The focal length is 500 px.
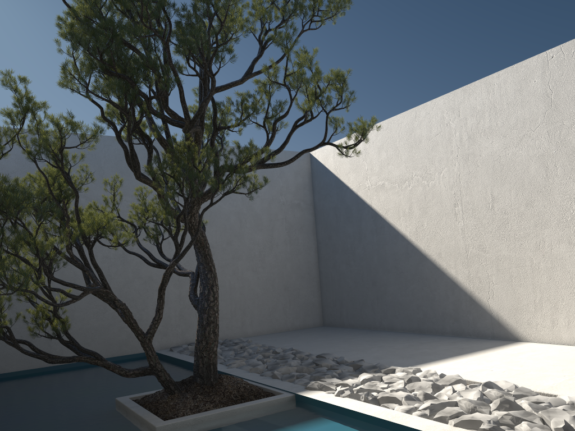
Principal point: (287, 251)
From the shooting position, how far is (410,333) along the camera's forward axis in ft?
20.4

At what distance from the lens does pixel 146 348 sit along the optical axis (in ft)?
11.0

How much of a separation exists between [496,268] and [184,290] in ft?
12.6

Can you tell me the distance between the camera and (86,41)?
2.63 meters

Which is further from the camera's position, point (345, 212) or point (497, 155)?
point (345, 212)

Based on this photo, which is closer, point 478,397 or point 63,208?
point 478,397

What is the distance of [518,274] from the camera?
196 inches

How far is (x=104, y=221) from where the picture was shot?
269 cm

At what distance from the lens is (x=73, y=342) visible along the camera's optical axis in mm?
3299

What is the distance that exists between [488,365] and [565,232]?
1.56 meters

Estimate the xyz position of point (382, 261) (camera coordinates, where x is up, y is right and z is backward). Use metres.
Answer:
(-0.13, 1.26, -6.61)

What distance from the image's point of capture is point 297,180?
25.4 ft

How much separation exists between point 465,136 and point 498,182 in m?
0.66

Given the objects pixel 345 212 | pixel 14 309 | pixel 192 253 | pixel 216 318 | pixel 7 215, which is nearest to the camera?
pixel 7 215

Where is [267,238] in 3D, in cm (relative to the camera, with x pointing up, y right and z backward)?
(20, -30, -737)

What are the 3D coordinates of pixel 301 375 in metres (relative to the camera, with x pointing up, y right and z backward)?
(-1.01, 0.11, -4.07)

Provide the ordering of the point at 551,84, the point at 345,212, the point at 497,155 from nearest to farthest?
1. the point at 551,84
2. the point at 497,155
3. the point at 345,212

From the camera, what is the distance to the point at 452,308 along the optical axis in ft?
18.6

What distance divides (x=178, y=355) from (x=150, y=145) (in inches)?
122

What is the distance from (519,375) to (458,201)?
2482 millimetres

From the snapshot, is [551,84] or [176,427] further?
[551,84]

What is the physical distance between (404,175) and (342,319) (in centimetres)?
236

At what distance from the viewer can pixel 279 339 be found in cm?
651
